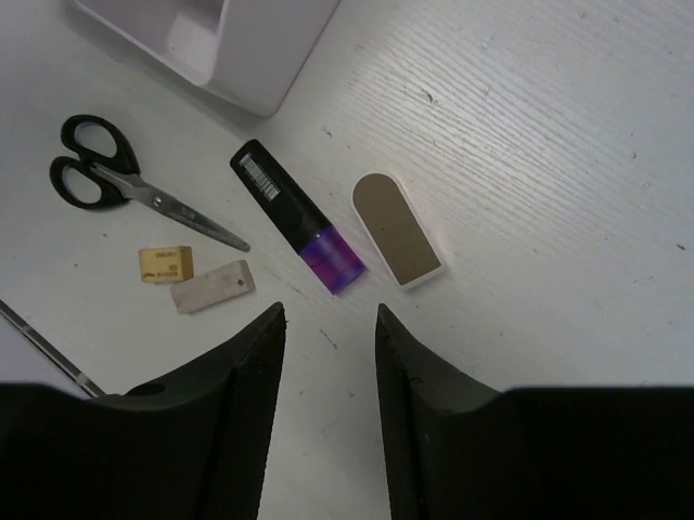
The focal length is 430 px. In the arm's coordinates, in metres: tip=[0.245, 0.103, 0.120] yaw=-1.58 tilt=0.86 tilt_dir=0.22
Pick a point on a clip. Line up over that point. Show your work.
Clip: pixel (398, 230)
Going straight down, the gripper lands at: (382, 285)
Error right in the image ~ 0.014 m
Error up in the image ~ 0.031 m
Image right, in the arm's axes = (cos(yaw), sin(yaw)) = (cos(-1.58), sin(-1.58)) = (-0.009, -1.000)
Image up, in the arm's axes = (-sin(yaw), cos(yaw)) = (1.000, -0.009)
Move = error right * image right + error up * image up = 0.014 * (-0.009, -1.000) + 0.031 * (1.000, -0.009) = (0.031, -0.014) m
New position = tip + move = (0.245, 0.103) + (0.031, -0.014) = (0.276, 0.089) m
Distance to move = sqrt(0.031**2 + (-0.014)**2) = 0.034 m
Lined up already (within 0.02 m)? 0.034 >= 0.02, so no
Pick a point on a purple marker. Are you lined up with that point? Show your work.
Purple marker: pixel (298, 232)
Going straight down, the gripper lands at: (382, 285)
Error right in the image ~ -0.047 m
Error up in the image ~ 0.032 m
Image right, in the arm's axes = (cos(yaw), sin(yaw)) = (cos(-1.58), sin(-1.58)) = (-0.009, -1.000)
Image up, in the arm's axes = (-sin(yaw), cos(yaw)) = (1.000, -0.009)
Move = error right * image right + error up * image up = -0.047 * (-0.009, -1.000) + 0.032 * (1.000, -0.009) = (0.032, 0.047) m
New position = tip + move = (0.245, 0.103) + (0.032, 0.047) = (0.277, 0.150) m
Distance to move = sqrt(0.032**2 + 0.047**2) = 0.057 m
Lined up (within 0.02 m)? 0.057 >= 0.02, so no
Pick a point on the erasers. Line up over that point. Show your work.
Erasers: pixel (214, 286)
Going straight down, the gripper lands at: (382, 285)
Error right in the image ~ -0.107 m
Error up in the image ~ -0.003 m
Image right, in the arm's axes = (cos(yaw), sin(yaw)) = (cos(-1.58), sin(-1.58)) = (-0.009, -1.000)
Image up, in the arm's axes = (-sin(yaw), cos(yaw)) = (1.000, -0.009)
Move = error right * image right + error up * image up = -0.107 * (-0.009, -1.000) + (-0.003) * (1.000, -0.009) = (-0.002, 0.107) m
New position = tip + move = (0.245, 0.103) + (-0.002, 0.107) = (0.243, 0.210) m
Distance to move = sqrt((-0.002)**2 + 0.107**2) = 0.107 m
Lined up already (within 0.02 m)? 0.107 >= 0.02, so no
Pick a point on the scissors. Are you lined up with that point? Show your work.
Scissors: pixel (120, 179)
Going straight down, the gripper lands at: (382, 285)
Error right in the image ~ -0.182 m
Error up in the image ~ 0.068 m
Image right, in the arm's axes = (cos(yaw), sin(yaw)) = (cos(-1.58), sin(-1.58)) = (-0.009, -1.000)
Image up, in the arm's axes = (-sin(yaw), cos(yaw)) = (1.000, -0.009)
Move = error right * image right + error up * image up = -0.182 * (-0.009, -1.000) + 0.068 * (1.000, -0.009) = (0.070, 0.181) m
New position = tip + move = (0.245, 0.103) + (0.070, 0.181) = (0.315, 0.284) m
Distance to move = sqrt(0.070**2 + 0.181**2) = 0.194 m
Lined up (within 0.02 m)? 0.194 >= 0.02, so no
